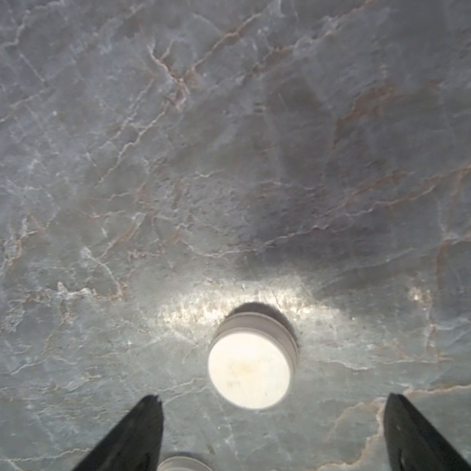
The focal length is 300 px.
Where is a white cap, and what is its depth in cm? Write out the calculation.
Pixel: (252, 352)
Edges: (237, 405), (265, 315)
Size in the image = √((265 − 237)² + (405 − 315)²) = 94 px
True size ≈ 4.0 cm
Depth = focal length × true size / size in the image = 300 × 4.0 / 94 = 12.8 cm
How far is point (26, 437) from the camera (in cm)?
18.6
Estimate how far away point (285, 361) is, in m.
0.126
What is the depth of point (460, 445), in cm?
13.6
